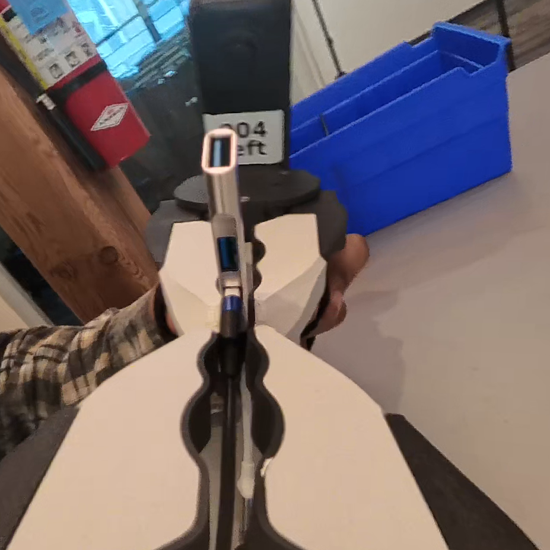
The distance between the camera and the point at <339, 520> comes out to 6.8 centimetres.
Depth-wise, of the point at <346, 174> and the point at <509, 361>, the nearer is the point at <509, 361>.
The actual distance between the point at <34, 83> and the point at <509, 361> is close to 74.6 centimetres.
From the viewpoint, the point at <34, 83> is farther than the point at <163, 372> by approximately 63.9 centimetres.
